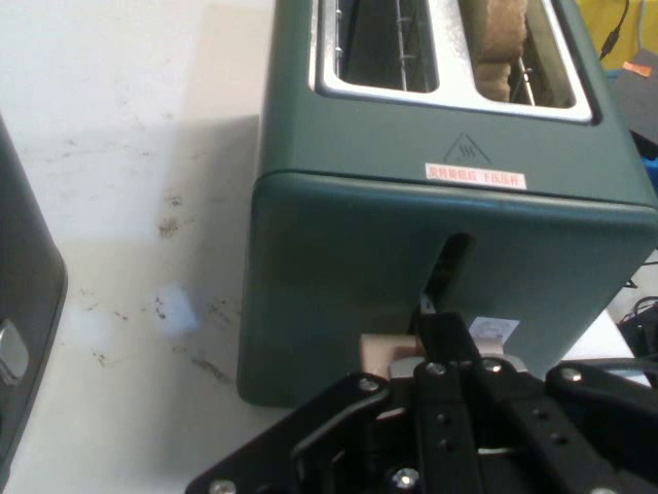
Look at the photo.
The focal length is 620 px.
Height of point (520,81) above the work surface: 13.4 cm
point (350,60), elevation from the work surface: 8.0 cm
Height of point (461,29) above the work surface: 15.7 cm
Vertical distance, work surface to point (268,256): 12.5 cm
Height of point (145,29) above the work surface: 0.0 cm
